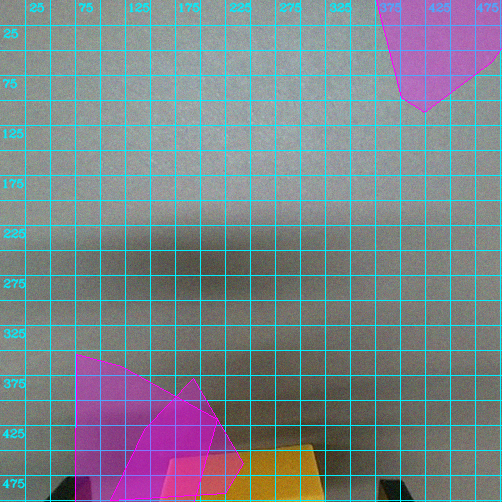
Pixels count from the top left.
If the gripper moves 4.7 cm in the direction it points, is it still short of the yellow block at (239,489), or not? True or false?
False.
